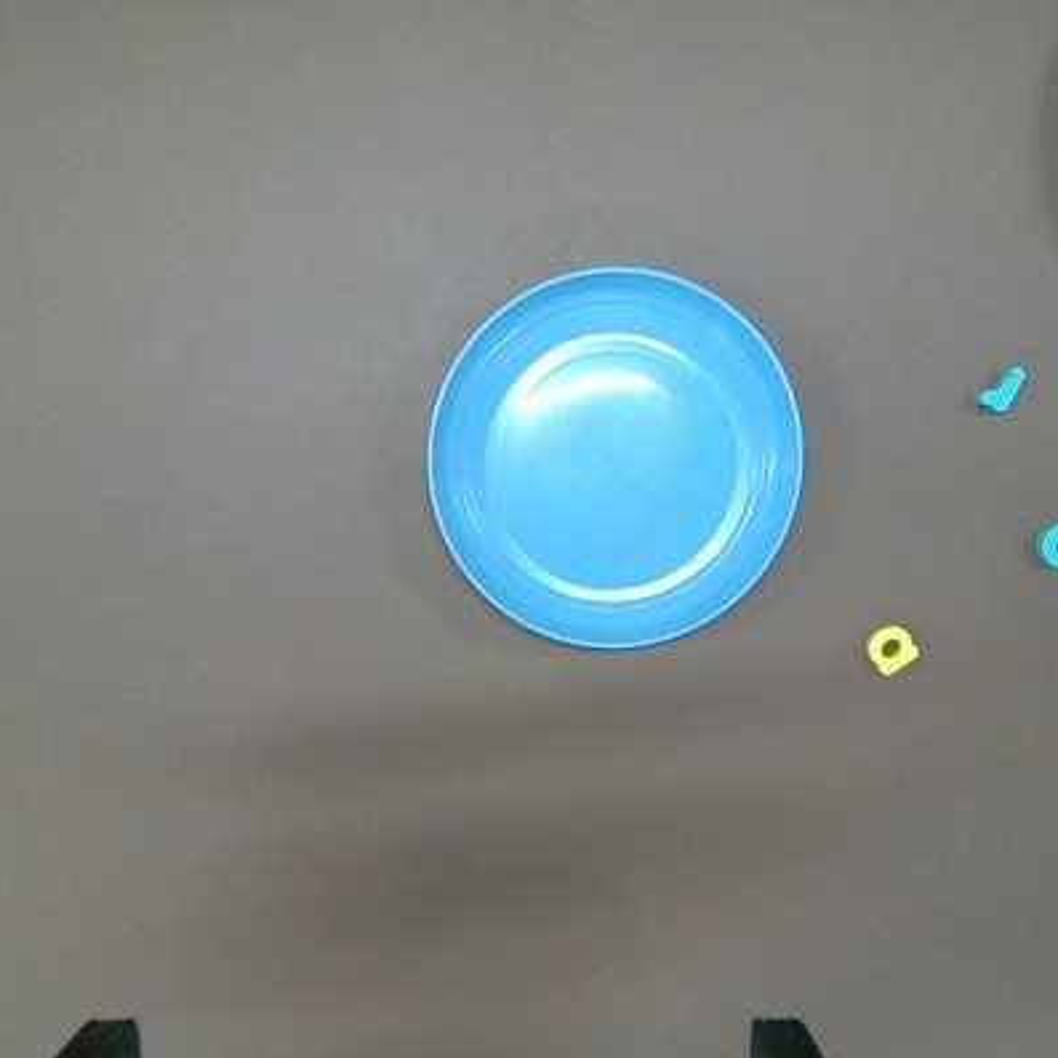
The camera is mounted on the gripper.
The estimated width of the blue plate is 19.5 cm.
